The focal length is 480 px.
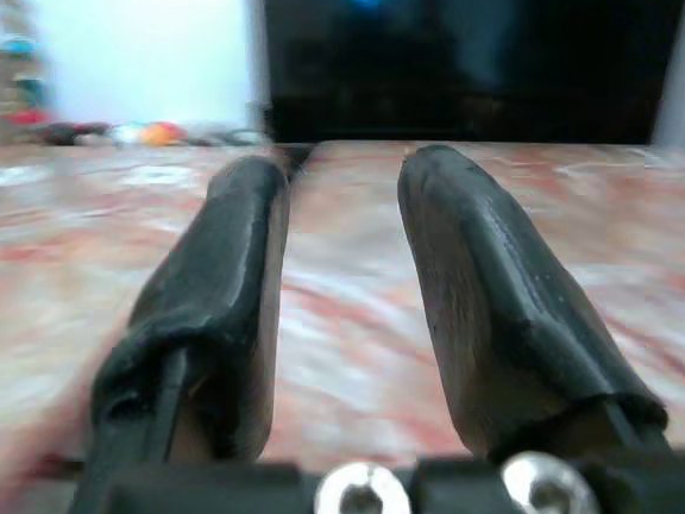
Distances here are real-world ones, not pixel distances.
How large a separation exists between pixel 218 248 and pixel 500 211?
1.60 inches

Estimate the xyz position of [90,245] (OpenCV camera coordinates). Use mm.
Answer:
(-242, -11, 450)

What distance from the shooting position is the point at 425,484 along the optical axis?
2.19 inches

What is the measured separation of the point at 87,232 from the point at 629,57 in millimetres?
1046

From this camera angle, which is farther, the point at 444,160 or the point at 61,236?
the point at 61,236

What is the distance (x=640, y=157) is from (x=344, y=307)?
777 millimetres

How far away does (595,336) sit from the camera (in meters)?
0.064

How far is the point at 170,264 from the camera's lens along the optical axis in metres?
0.066

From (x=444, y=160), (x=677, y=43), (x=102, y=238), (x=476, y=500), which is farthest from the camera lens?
(x=677, y=43)

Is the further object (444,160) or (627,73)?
(627,73)

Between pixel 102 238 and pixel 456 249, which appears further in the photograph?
pixel 102 238

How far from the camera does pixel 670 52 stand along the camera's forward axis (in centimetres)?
94.0

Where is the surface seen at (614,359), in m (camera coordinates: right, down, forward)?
(0.038, 0.014, 0.065)

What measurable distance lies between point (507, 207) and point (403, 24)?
3.301 ft

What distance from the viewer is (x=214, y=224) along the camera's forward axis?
0.068m

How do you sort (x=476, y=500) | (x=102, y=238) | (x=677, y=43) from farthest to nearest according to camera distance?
(x=677, y=43) → (x=102, y=238) → (x=476, y=500)

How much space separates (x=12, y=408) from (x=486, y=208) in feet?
0.918

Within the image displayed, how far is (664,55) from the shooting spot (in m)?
0.944

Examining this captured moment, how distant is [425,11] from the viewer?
3.084ft

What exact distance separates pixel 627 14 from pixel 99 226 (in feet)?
3.367

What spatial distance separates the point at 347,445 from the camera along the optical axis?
222 mm

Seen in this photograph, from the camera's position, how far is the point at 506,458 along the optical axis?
69 mm

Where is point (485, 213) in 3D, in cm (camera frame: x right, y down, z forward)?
(2.1, -0.6, 6.8)
